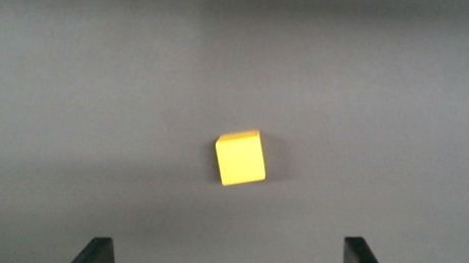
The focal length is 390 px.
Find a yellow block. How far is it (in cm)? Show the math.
Location: (240, 159)
Edge pixels: (236, 133), (244, 182)
Size in the image = √((244 - 236)² + (182 - 133)²) = 50 px
Physical size ≈ 5.6 cm
Distance = focal length × physical size / size in the image = 390 × 5.6 / 50 = 43.7 cm
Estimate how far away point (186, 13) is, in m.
0.478
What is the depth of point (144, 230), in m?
0.504
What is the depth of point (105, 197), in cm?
50.1
